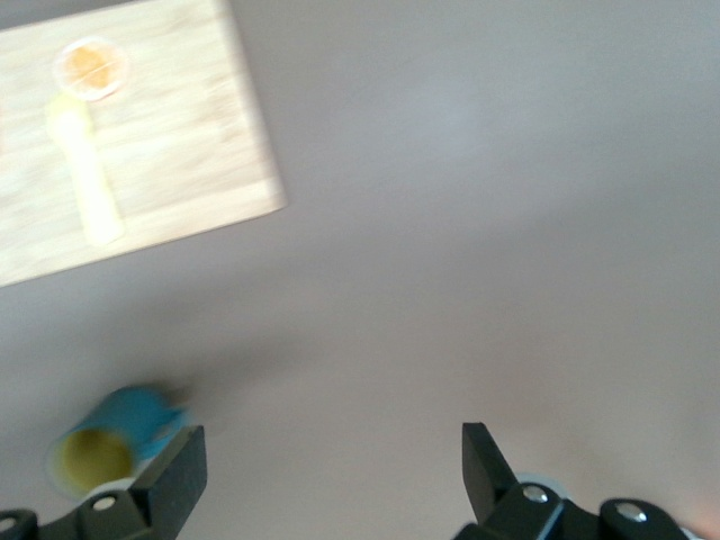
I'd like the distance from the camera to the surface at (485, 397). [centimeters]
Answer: Maybe 56.9 cm.
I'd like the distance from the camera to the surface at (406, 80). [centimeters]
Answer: Maybe 49.1 cm.
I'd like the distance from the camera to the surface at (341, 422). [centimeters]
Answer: Maybe 54.9 cm.
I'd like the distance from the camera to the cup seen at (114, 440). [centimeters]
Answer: Maybe 41.1 cm.
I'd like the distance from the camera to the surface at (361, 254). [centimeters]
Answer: Maybe 51.8 cm.
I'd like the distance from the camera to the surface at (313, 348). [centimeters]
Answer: Maybe 52.9 cm.
